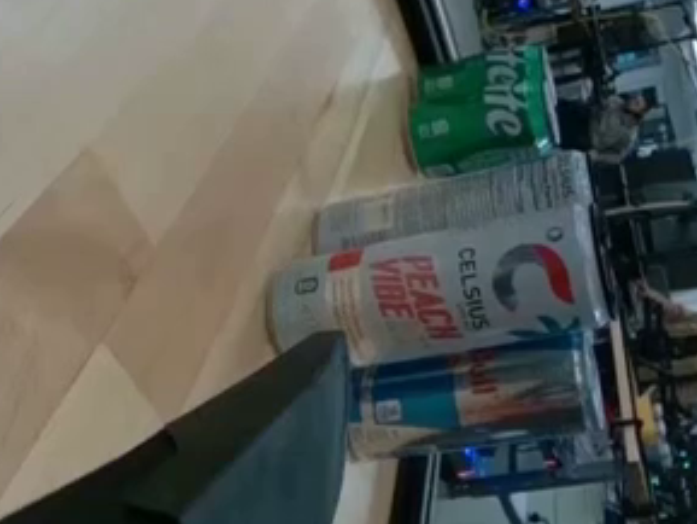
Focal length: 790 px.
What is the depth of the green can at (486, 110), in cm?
65.0
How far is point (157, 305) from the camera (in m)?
0.29
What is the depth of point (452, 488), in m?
3.57
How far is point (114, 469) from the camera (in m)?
0.07
